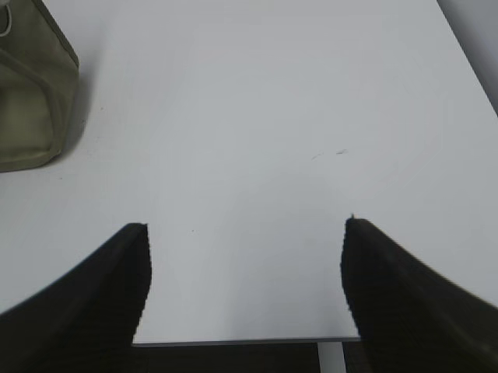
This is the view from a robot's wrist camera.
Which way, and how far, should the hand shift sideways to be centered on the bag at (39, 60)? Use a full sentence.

To be in line with the bag at (39, 60), the fingertips should slide 20.5 cm to the left.

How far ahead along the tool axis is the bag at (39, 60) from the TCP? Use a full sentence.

The gripper's remaining advance to be level with the bag at (39, 60) is 30.9 cm.

